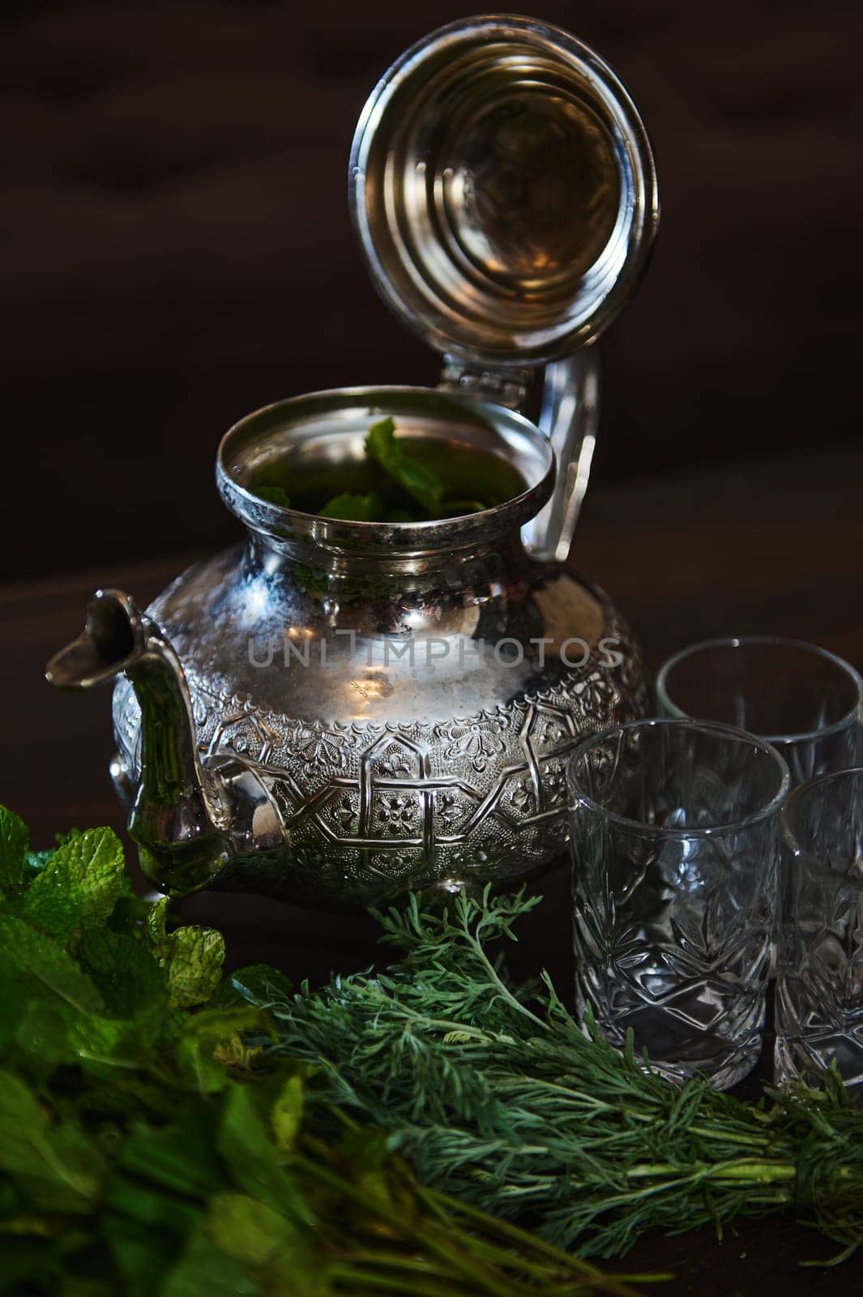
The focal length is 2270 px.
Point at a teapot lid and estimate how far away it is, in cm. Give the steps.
Pixel: (503, 191)
Opposite edges: (477, 17), (529, 362)
Size in the image = sqrt((529 - 477)^2 + (362 - 17)^2) = 349 px
Real size: about 10.4 cm
Depth = focal length * real size / size in the image = 2270 * 10.4 / 349 = 67.6 cm
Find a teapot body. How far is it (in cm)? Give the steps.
Pixel: (394, 713)
Opposite edges: (114, 710), (639, 713)
Size in the image = sqrt((639 - 114)^2 + (713 - 710)^2) = 525 px
Real size: about 13.4 cm
Depth = focal length * real size / size in the image = 2270 * 13.4 / 525 = 57.9 cm
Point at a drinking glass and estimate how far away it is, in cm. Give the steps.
Pixel: (677, 888)
Opposite edges: (668, 720), (685, 1076)
Size in the image = sqrt((685 - 668)^2 + (1076 - 720)^2) = 356 px
Real size: about 8.8 cm
Depth = focal length * real size / size in the image = 2270 * 8.8 / 356 = 56.1 cm
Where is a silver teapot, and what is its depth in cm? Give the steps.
Pixel: (411, 619)
Opposite edges: (288, 898), (566, 36)
Size in the image = sqrt((566 - 288)^2 + (898 - 36)^2) = 906 px
Real size: about 23.7 cm
Depth = focal length * real size / size in the image = 2270 * 23.7 / 906 = 59.4 cm
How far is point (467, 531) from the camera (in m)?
0.57
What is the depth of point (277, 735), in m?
0.57
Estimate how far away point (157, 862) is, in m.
0.57
